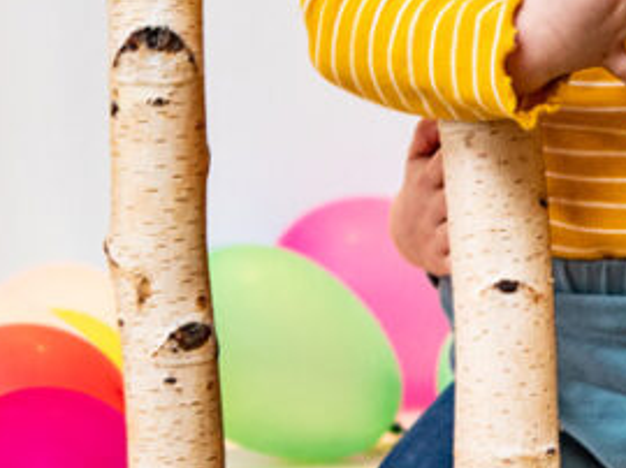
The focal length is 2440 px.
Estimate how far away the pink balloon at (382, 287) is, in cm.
242.0
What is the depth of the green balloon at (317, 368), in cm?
206.1
